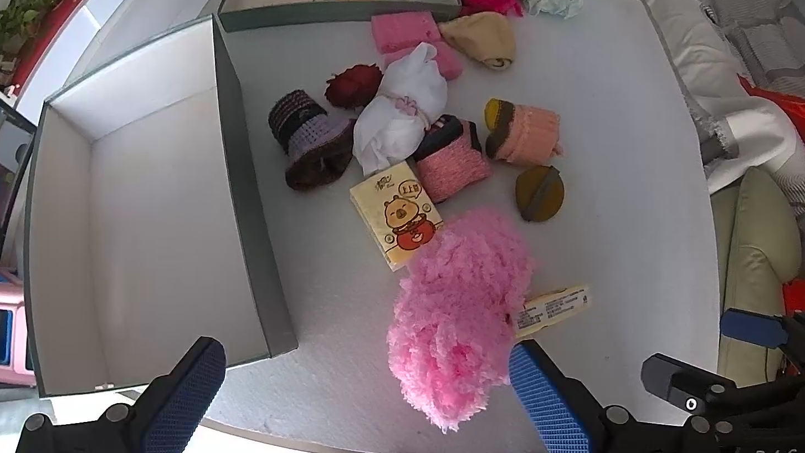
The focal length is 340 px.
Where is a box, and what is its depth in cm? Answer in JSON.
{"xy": [394, 204], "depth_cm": 28.0}
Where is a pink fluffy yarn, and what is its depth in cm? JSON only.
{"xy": [449, 337], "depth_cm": 19.7}
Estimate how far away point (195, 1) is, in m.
1.10
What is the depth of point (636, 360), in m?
0.27
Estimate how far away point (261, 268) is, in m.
0.22
